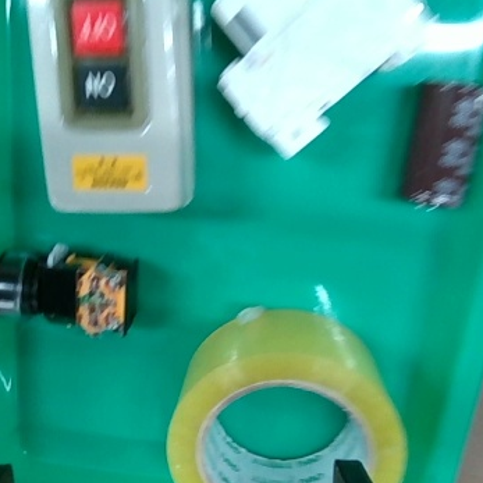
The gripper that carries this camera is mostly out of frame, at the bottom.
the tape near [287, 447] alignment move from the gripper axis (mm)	right: 54; down: 53
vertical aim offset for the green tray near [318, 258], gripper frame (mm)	up: 58
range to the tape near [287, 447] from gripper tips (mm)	161
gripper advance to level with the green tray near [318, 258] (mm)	113
